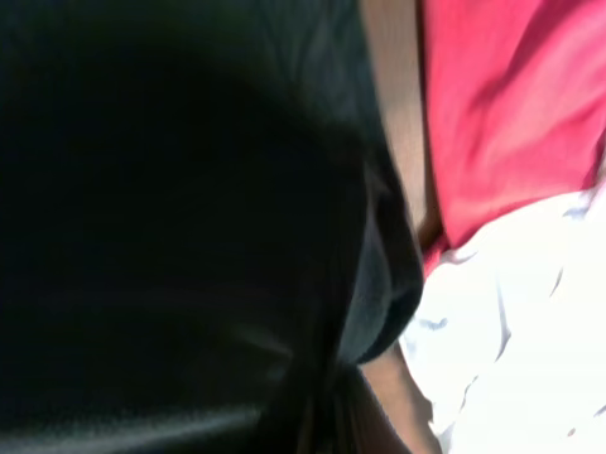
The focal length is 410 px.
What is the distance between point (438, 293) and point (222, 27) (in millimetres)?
164

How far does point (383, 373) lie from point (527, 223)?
0.134m

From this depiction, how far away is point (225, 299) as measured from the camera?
8.04 inches

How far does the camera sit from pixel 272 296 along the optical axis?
0.203m

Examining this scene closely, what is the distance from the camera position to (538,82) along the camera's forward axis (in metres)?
0.173

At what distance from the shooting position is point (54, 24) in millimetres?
156

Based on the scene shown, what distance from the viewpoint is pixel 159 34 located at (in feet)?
0.527

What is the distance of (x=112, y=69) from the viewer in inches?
6.51

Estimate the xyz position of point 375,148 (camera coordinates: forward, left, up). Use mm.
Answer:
(191, -34, 37)

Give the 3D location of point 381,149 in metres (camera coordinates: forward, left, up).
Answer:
(0.194, -0.038, 0.037)

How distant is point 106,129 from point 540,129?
194 mm

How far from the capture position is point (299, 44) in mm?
170

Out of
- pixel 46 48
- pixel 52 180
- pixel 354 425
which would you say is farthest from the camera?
pixel 52 180

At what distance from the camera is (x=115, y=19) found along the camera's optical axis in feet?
0.515

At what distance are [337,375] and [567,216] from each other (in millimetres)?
180

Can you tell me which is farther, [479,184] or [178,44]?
[479,184]

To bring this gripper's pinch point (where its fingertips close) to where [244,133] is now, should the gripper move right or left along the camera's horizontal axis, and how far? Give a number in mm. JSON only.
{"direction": "left", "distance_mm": 30}

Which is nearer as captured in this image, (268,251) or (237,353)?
(268,251)

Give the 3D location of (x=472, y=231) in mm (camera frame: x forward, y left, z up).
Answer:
(208, -88, -2)

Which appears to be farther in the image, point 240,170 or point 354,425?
point 240,170

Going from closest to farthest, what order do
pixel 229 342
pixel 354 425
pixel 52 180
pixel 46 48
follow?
1. pixel 354 425
2. pixel 46 48
3. pixel 52 180
4. pixel 229 342

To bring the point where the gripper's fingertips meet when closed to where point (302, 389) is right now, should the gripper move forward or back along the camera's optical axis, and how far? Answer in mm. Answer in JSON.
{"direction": "back", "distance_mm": 21}

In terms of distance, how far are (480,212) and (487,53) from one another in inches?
2.98

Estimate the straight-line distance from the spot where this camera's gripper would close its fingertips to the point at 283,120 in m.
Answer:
0.119

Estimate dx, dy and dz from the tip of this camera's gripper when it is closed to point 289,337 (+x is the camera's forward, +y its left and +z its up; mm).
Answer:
(116, 11, -22)

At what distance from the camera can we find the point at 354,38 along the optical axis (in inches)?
6.96
